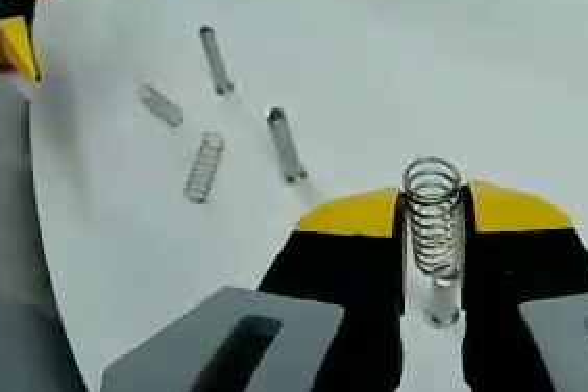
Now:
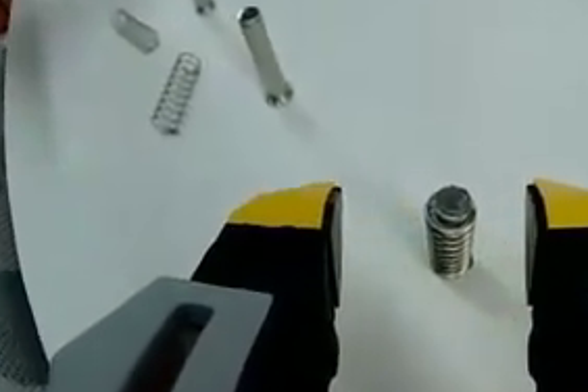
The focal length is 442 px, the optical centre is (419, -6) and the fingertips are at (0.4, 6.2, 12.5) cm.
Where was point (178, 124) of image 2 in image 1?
[206, 195]
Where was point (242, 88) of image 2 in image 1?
[262, 167]
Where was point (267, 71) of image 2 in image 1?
[286, 156]
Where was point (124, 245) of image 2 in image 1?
[158, 294]
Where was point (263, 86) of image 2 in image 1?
[281, 167]
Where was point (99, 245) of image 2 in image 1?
[134, 293]
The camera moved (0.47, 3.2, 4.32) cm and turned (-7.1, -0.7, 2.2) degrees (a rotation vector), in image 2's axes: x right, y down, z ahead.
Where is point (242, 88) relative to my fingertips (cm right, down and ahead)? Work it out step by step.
In image 1: (262, 167)
Lens distortion: too large to triangulate
Depth ≈ 23.8 cm
Right of the camera ≈ -10.2 cm
Down from the camera ≈ 5.5 cm
From the fingertips = (right, down, depth) − fingertips = (-10.2, 5.5, 23.8) − (0.4, 6.2, 12.5) = (-10.6, -0.7, 11.3) cm
Would closing now pinch that exact spot? no
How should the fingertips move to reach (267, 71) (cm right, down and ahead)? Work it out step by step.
In image 1: (286, 156)
Lens distortion: too large to triangulate
Depth ≈ 21.6 cm
Right of the camera ≈ -7.8 cm
Down from the camera ≈ 4.0 cm
From the fingertips = (right, down, depth) − fingertips = (-7.8, 4.0, 21.6) − (0.4, 6.2, 12.5) = (-8.2, -2.2, 9.1) cm
Would closing now pinch that exact spot? no
